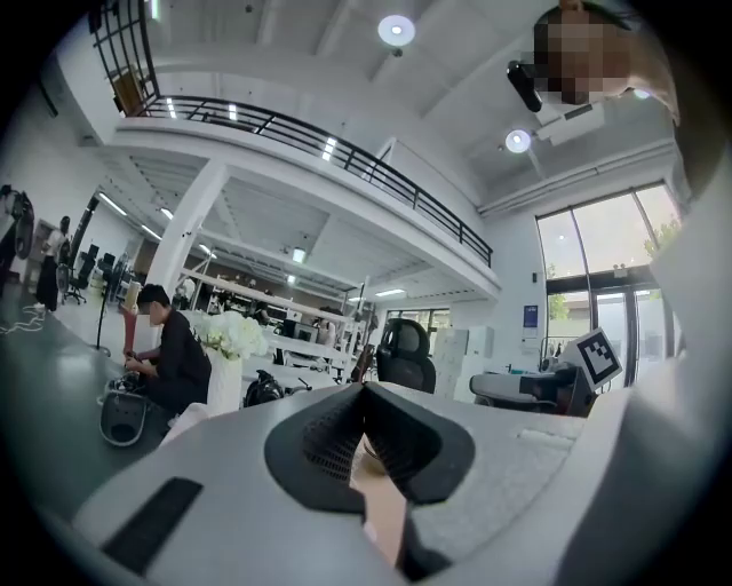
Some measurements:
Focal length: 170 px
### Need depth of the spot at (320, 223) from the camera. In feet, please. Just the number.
8.9

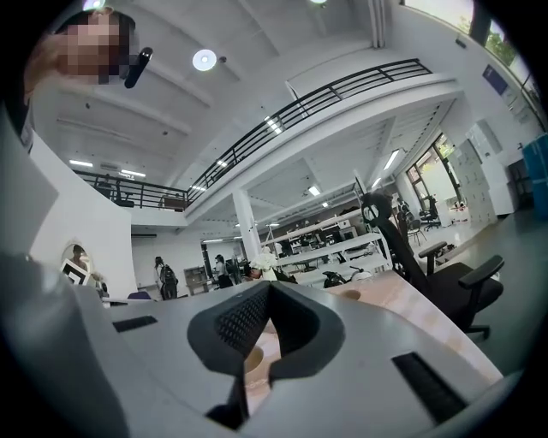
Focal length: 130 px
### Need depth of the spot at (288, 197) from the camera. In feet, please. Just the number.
14.7

